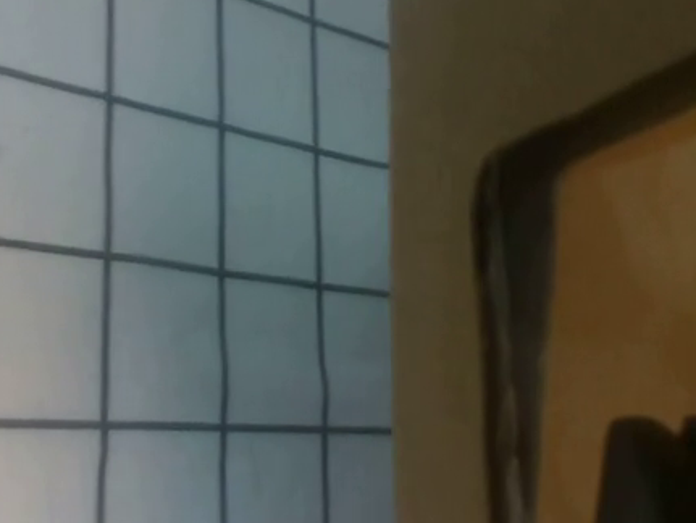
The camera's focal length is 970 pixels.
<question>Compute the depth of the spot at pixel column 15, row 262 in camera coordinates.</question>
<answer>around 26.2 centimetres</answer>
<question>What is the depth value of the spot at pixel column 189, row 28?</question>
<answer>around 32.2 centimetres</answer>
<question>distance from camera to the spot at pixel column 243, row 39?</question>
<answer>around 33.7 centimetres</answer>
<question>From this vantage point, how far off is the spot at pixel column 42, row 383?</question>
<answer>around 25.9 centimetres</answer>
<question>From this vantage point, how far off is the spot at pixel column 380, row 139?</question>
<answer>around 37.2 centimetres</answer>
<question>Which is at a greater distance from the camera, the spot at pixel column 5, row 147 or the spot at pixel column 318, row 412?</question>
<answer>the spot at pixel column 318, row 412</answer>
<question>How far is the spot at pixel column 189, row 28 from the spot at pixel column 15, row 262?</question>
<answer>around 10.5 centimetres</answer>
